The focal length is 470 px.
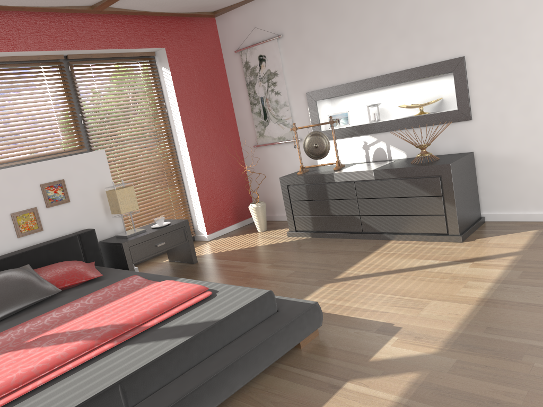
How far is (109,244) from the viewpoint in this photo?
13.2ft

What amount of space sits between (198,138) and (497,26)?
3052 millimetres

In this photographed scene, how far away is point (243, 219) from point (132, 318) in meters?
3.37

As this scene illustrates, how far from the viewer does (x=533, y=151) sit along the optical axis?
3.60 m

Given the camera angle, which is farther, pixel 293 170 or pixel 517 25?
pixel 293 170

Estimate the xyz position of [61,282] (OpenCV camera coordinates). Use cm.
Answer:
(-143, 54, 321)

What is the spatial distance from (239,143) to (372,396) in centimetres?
408

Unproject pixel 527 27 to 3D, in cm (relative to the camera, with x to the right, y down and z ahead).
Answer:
(186, -128, 342)

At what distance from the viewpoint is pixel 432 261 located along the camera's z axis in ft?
10.8

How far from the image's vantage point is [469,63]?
374 centimetres

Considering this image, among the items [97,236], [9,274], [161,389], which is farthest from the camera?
[97,236]

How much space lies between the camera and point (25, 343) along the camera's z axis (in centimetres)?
228

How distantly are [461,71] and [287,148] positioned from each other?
6.58 feet

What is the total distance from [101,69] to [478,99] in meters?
3.42

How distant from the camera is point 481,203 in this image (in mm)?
3962

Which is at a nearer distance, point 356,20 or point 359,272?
point 359,272

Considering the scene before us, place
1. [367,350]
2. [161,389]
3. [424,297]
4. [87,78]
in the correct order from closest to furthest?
[161,389]
[367,350]
[424,297]
[87,78]

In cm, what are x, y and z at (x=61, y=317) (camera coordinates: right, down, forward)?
(-117, 63, 261)

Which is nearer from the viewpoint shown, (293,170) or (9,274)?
(9,274)

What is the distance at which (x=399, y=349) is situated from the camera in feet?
7.37

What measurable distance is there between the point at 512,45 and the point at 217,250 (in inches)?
123

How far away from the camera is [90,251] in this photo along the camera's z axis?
394 cm

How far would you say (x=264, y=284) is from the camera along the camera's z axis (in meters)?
3.50
